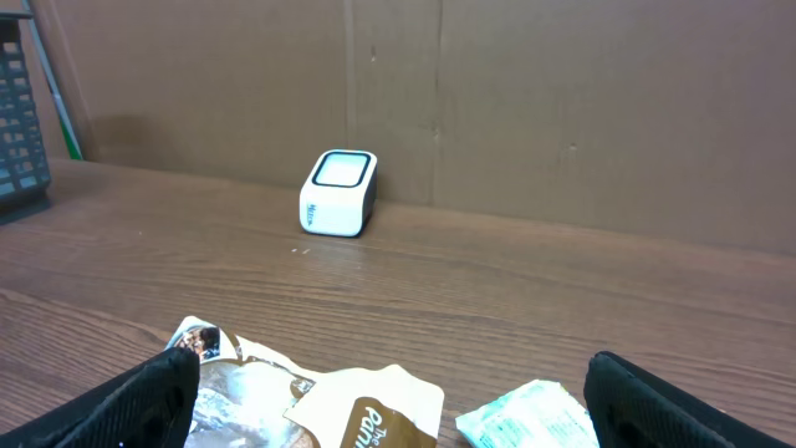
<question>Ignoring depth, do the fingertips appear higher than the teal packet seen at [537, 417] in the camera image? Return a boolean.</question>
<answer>True</answer>
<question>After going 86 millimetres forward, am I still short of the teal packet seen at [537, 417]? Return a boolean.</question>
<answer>True</answer>
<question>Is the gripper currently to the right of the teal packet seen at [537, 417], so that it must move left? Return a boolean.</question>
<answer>False</answer>
